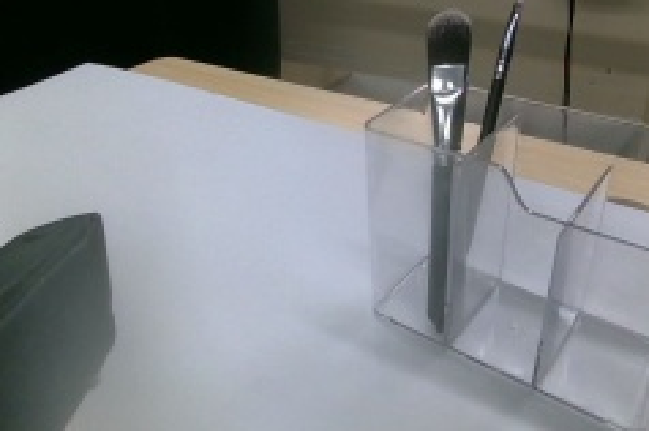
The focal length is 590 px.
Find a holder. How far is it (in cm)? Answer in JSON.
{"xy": [535, 282], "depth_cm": 21.8}
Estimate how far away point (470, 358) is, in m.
0.259
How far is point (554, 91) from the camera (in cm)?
145.0
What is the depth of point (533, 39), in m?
1.419
